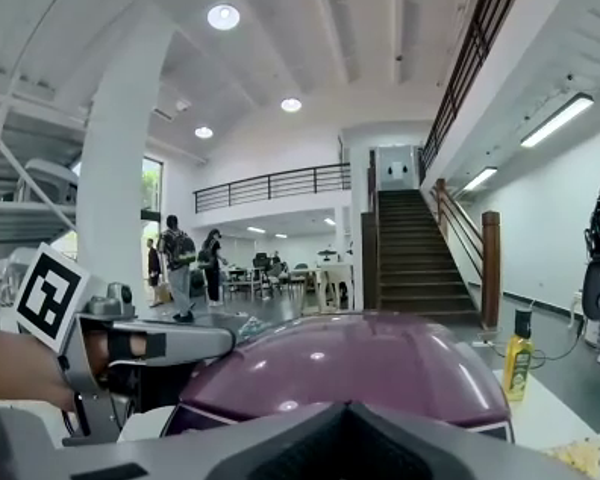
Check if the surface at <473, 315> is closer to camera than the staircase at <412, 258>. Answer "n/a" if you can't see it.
yep
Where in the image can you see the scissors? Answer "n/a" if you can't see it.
n/a
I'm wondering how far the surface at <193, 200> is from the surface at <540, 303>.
32.2 ft
